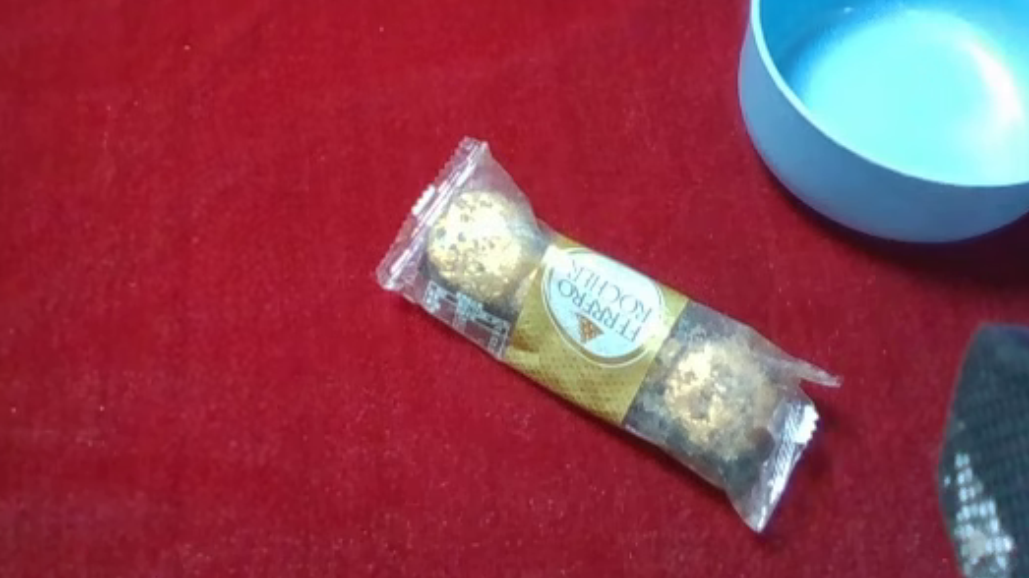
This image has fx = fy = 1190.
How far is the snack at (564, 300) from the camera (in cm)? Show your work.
True size ≈ 13.3 cm
Endpoints: (417, 204), (800, 455)
Apparent size = √((800 - 417)² + (455 - 204)²) = 458 px
Depth = focal length · true size / apparent size = 1190 · 13.3 / 458 = 34.6 cm
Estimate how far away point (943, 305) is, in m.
0.38
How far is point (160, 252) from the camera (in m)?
0.40
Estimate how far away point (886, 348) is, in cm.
37.2
